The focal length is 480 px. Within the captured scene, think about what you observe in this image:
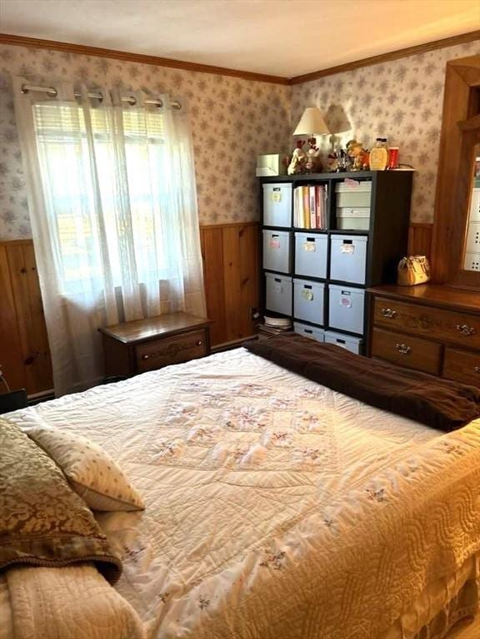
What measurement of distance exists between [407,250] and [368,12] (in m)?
1.54

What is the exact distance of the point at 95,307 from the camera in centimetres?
331

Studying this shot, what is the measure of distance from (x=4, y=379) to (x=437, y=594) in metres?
2.55

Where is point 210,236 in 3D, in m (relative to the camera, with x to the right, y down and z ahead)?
(-0.24, -0.68, 3.91)

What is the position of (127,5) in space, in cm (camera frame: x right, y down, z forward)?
(-55, -155, 236)

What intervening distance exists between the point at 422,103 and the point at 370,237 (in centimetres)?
96

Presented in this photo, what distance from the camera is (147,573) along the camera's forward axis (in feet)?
3.79

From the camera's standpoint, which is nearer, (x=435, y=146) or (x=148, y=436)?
(x=148, y=436)

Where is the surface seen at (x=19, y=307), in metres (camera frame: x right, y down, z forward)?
(-1.41, -0.08, 3.08)

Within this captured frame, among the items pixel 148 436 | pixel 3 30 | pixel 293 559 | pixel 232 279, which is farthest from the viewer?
pixel 232 279

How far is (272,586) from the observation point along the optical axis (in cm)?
110

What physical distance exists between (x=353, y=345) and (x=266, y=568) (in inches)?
98.4

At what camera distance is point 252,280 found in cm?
428

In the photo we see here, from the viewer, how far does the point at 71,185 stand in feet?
10.1

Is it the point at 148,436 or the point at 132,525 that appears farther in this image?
the point at 148,436

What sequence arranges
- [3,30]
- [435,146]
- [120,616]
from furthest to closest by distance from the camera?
[435,146]
[3,30]
[120,616]

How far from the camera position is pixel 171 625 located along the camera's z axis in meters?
1.01

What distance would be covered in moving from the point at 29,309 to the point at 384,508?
2.59 metres

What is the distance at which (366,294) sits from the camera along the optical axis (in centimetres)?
328

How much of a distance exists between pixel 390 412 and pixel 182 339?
170 cm

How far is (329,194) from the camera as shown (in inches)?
136

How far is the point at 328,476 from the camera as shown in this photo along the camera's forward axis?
58.1 inches

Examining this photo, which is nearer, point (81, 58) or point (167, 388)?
point (167, 388)
